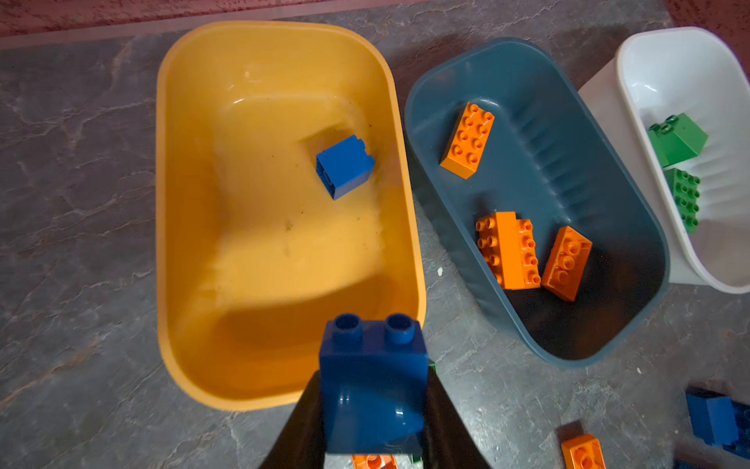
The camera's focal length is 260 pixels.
(1) After rotating the picture a whole turn, is the green lego at pixel 678,139 on the right or left of the orange lego at pixel 465,150?
Solution: right
(2) If a detector's box slid from the green lego at pixel 678,139 onto the orange lego at pixel 465,150 by mistake, did it slide left or right?
Solution: left
(3) Sweeping upward from the bottom border of the picture, would the orange lego at pixel 465,150 be reached before the blue lego at pixel 373,354?
Solution: no
(4) After turning the picture upside down, would the orange lego at pixel 465,150 end up nearer the bottom edge than the blue lego at pixel 373,354?
Solution: yes
